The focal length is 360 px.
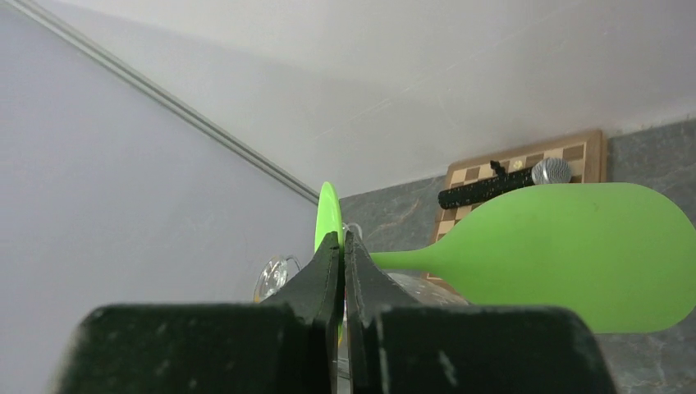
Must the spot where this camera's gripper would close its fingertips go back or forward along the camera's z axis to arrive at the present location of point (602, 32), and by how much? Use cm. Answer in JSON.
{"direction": "forward", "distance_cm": 30.3}

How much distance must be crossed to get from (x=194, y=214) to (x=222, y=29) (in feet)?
1.537

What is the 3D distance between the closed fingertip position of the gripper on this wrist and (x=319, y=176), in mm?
899

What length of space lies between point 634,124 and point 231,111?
0.819 m

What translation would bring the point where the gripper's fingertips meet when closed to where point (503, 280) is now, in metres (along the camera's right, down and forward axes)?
(0.072, 0.020, 0.010)

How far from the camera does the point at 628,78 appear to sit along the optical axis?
1.616 feet

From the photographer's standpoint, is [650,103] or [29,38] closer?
[650,103]

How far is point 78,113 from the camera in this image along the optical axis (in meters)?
0.794

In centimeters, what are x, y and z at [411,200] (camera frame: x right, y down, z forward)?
(15.7, 0.6, 85.4)

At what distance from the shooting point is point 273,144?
0.961 metres

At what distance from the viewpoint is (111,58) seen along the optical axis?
846 millimetres

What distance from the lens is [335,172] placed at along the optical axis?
99.2 centimetres

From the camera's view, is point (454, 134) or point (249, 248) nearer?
point (454, 134)

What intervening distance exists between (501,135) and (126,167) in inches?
32.84

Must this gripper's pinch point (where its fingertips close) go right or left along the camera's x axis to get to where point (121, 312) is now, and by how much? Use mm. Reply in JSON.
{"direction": "left", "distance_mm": 21}

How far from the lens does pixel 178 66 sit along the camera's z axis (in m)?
0.802

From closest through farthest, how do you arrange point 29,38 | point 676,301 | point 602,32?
point 676,301, point 602,32, point 29,38

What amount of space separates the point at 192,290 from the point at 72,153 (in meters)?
0.411

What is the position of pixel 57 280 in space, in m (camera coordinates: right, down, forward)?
(-0.596, 0.169, 0.723)

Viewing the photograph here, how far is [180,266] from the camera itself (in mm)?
875

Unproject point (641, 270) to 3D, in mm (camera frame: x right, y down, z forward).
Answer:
(128, 31, 153)

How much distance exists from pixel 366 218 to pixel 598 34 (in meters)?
0.630

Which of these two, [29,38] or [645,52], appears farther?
[29,38]

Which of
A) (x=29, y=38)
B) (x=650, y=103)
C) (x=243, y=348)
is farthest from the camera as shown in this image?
(x=29, y=38)

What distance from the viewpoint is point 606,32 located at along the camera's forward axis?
1.480ft

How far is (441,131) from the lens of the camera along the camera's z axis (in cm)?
71.0

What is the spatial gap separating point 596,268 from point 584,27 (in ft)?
1.447
